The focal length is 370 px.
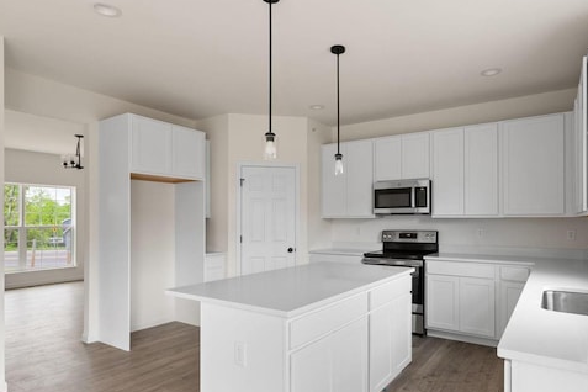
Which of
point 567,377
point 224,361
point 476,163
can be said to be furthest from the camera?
point 476,163

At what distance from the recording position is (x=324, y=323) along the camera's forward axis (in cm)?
197

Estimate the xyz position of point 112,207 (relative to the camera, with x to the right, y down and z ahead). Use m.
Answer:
(-1.85, 0.13, 4.05)

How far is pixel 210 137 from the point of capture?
5.02m

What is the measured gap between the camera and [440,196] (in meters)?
4.12

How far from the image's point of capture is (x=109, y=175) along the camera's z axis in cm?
411

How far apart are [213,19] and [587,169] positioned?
251 cm

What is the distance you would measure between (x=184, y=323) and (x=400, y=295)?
121 inches

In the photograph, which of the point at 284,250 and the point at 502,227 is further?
the point at 284,250

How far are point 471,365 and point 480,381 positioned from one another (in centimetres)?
33

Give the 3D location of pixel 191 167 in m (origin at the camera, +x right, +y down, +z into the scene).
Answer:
(-1.18, -0.33, 4.53)

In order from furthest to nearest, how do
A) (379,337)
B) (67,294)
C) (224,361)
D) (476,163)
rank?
(67,294) → (476,163) → (379,337) → (224,361)

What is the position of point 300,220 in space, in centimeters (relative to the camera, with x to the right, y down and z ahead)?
(9, 32, 484)

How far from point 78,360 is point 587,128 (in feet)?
14.5

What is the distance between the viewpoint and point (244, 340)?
1.85 meters

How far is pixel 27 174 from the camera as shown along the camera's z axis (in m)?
7.91

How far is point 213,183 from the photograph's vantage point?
489 centimetres

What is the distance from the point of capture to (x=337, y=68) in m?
3.34

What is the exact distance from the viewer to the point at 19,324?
488 centimetres

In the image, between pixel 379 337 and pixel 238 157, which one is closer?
pixel 379 337

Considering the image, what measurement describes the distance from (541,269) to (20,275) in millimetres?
8679

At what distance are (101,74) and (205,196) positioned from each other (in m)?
1.67

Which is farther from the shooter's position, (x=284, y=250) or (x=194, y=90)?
(x=284, y=250)
